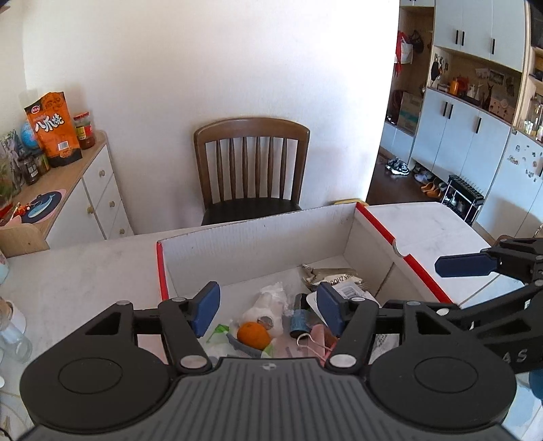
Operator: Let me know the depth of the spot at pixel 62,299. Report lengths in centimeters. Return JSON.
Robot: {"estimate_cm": 30.9}
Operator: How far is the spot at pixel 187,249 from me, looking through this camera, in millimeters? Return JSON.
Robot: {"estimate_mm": 303}
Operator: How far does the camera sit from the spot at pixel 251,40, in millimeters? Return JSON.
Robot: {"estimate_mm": 768}
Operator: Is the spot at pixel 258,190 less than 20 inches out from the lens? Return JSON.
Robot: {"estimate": false}
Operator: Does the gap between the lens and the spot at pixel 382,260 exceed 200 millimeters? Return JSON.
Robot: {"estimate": true}
